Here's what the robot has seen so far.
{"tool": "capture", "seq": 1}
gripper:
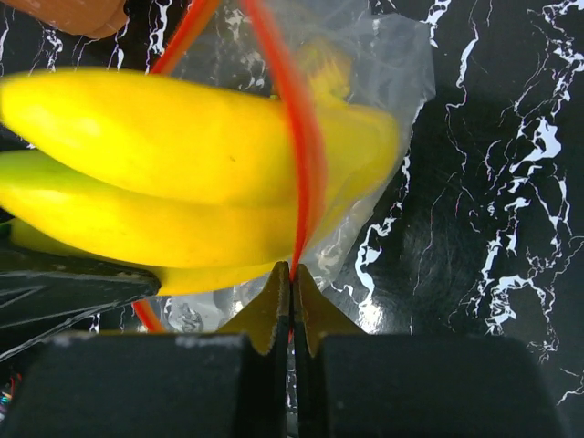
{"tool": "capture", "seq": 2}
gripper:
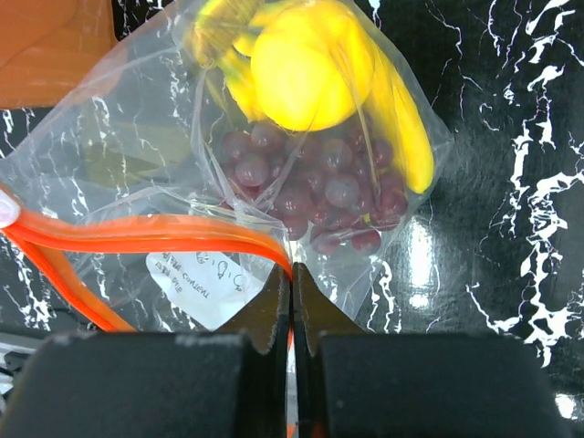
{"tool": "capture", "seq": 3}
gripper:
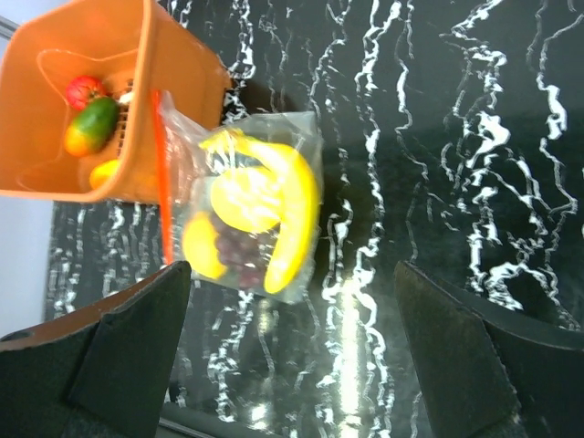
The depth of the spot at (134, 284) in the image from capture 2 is 42.0 centimetres.
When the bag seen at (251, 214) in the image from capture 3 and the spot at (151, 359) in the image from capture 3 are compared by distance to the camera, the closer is the spot at (151, 359) in the image from capture 3.
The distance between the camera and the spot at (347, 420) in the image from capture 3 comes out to 39.7 centimetres.
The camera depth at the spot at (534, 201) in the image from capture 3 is 33.2 centimetres.
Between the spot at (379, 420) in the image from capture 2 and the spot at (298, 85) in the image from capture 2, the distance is 20.2 centimetres.
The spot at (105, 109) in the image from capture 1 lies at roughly 8.5 centimetres from the camera.
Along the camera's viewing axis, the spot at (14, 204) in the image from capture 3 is 73.9 centimetres out.
